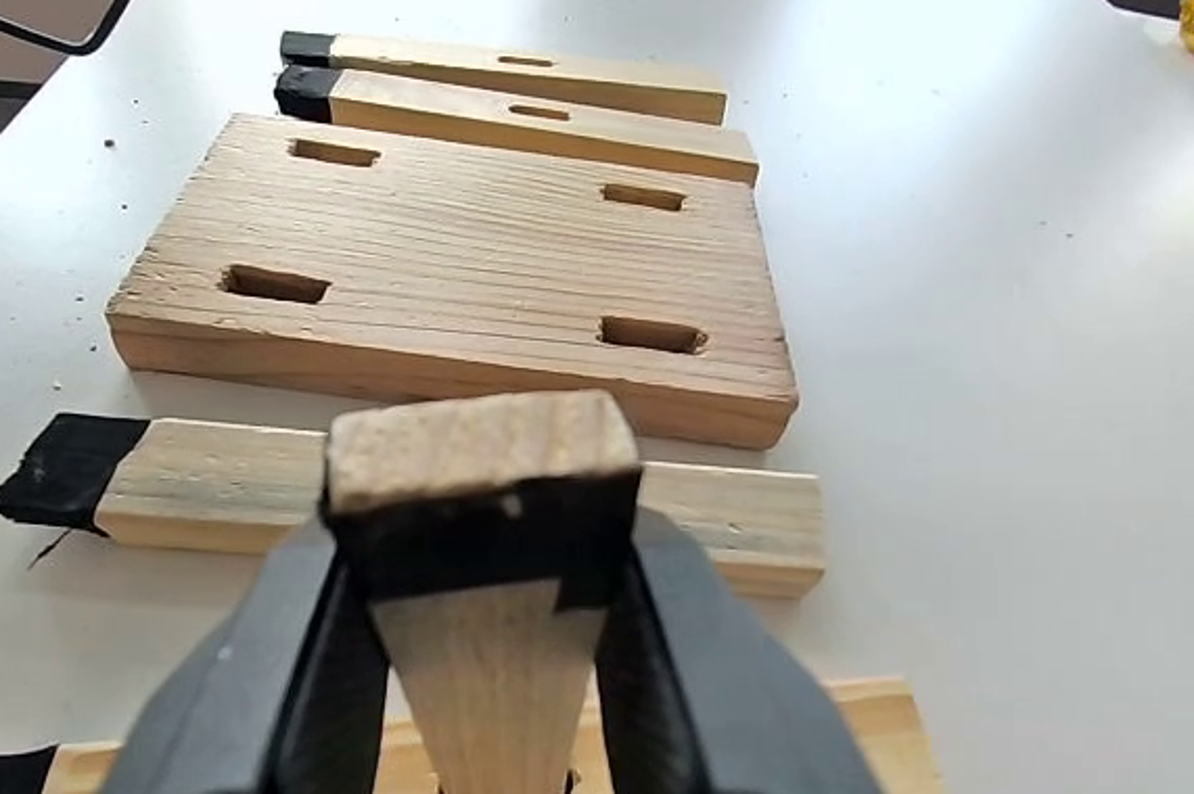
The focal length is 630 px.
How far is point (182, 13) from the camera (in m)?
0.385
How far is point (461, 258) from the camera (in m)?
0.237
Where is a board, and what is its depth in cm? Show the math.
Position in the image: (331, 258)
Edge pixels: (153, 236), (779, 317)
Apparent size = sqrt((779 - 153)^2 + (317 - 236)^2) = 631 px
Real size ≈ 23.0 cm
Distance = focal length * real size / apparent size = 630 * 23.0 / 631 = 23.0 cm
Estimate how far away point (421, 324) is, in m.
0.216
